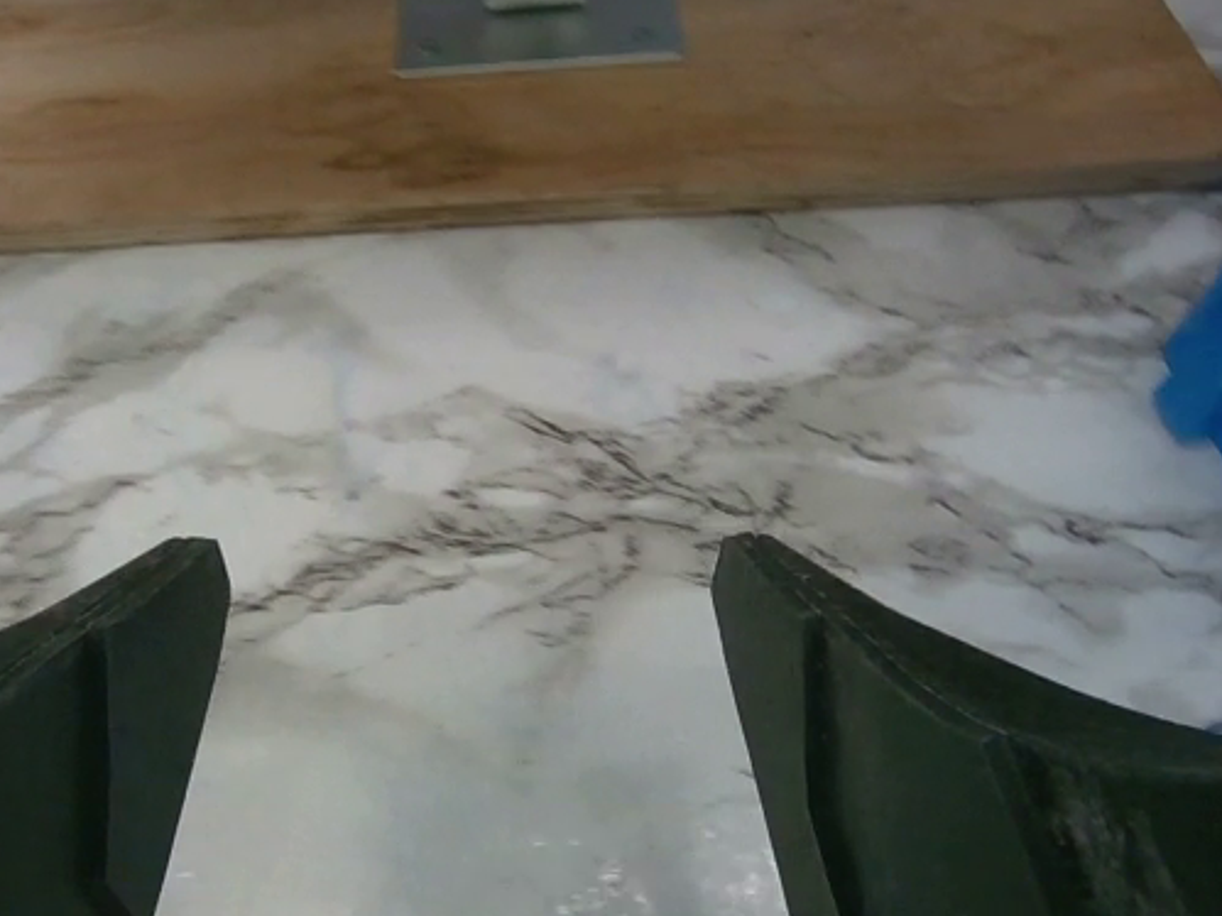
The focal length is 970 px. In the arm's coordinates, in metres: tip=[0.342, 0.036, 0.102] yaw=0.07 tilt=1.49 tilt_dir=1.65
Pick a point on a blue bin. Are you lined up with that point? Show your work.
Blue bin: at (1220, 395)
Spot straight below the gripper: (505, 743)
Gap right in the picture ~ 0.179 m
Gap up in the picture ~ 0.073 m
Picture right, in the arm's axes = (cos(yaw), sin(yaw)) = (cos(0.07), sin(0.07)) = (0.998, 0.070)
Picture up, in the arm's axes = (-sin(yaw), cos(yaw)) = (-0.070, 0.998)
Move = gap right * picture right + gap up * picture up = 0.179 * (0.998, 0.070) + 0.073 * (-0.070, 0.998) = (0.174, 0.085) m
Target = tip + move = (0.342, 0.036) + (0.174, 0.085) = (0.516, 0.121) m
Length of the move = sqrt(0.174**2 + 0.085**2) = 0.194 m
Lined up (within 0.02 m)? 0.194 >= 0.02, so no
